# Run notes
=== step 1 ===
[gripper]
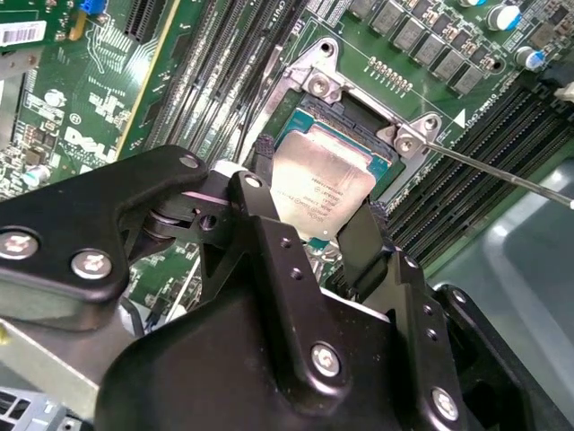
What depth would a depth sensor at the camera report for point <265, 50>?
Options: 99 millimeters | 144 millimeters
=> 144 millimeters
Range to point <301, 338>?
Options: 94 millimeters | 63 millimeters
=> 63 millimeters
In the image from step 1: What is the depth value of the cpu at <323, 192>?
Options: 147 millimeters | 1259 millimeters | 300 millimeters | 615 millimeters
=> 147 millimeters
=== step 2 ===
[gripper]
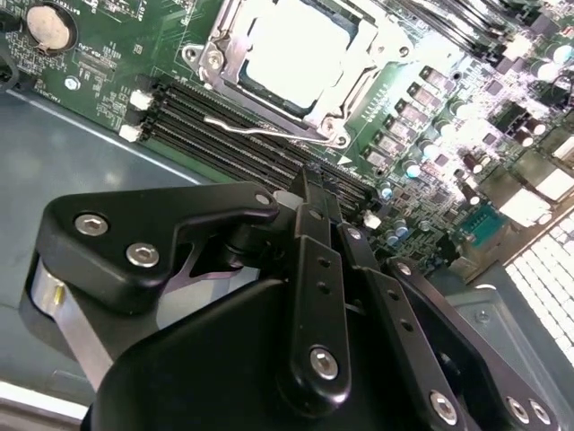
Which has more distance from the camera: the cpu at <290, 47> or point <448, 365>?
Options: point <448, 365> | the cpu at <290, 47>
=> the cpu at <290, 47>
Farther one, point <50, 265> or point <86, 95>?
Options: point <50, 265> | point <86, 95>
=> point <86, 95>
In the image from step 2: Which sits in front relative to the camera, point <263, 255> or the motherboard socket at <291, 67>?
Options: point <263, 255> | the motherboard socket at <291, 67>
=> point <263, 255>
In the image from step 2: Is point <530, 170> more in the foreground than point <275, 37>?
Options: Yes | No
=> No
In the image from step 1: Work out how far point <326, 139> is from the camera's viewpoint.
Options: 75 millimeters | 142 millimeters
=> 142 millimeters
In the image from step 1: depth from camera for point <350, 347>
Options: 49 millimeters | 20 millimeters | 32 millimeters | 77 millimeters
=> 77 millimeters
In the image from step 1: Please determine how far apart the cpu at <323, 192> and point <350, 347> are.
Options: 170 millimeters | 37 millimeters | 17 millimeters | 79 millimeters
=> 79 millimeters
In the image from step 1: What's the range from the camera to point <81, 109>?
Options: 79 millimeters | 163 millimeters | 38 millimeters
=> 163 millimeters
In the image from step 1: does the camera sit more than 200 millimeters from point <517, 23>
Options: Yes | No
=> No
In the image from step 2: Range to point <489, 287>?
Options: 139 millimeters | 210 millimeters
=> 210 millimeters
